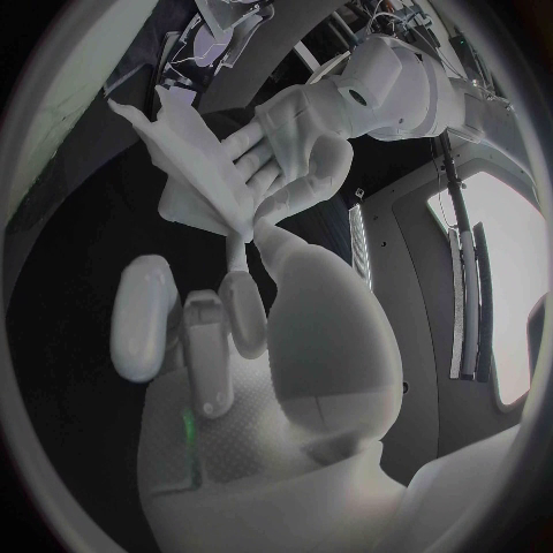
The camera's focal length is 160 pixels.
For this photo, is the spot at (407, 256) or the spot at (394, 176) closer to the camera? the spot at (407, 256)
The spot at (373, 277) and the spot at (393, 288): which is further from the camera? the spot at (373, 277)
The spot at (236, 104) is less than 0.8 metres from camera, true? yes
